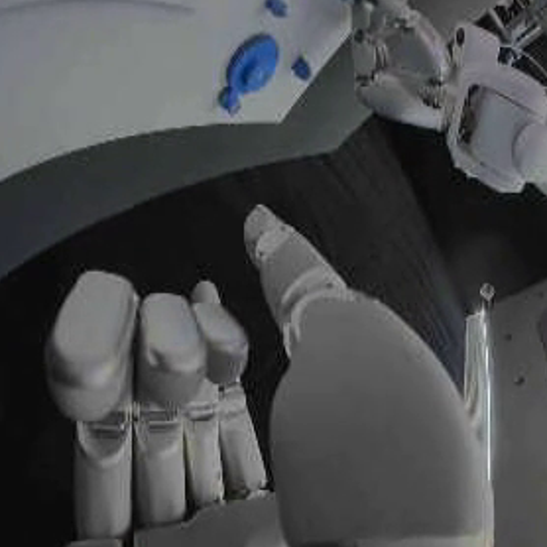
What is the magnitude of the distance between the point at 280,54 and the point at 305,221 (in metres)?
0.88

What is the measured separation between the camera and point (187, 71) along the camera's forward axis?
0.708 ft

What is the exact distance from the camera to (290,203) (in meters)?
1.12

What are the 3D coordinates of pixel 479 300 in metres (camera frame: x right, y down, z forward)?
(2.320, 0.129, 2.479)

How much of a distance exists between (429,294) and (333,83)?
1.91 m

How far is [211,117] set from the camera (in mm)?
295

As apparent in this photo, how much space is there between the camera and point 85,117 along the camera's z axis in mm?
169

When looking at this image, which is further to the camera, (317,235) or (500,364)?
(500,364)

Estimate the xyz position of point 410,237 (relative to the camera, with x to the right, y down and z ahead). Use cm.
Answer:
(109.5, -27.0, 199.6)

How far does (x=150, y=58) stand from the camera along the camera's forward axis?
176 millimetres

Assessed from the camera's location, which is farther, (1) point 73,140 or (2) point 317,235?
(2) point 317,235

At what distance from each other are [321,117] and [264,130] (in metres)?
0.17

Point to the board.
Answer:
(101, 48)

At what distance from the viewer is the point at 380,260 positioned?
1.50m

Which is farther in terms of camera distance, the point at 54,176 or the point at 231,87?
the point at 231,87

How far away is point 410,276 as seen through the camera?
5.700ft

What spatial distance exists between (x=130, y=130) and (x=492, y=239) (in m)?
3.12

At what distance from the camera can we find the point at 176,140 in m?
0.29
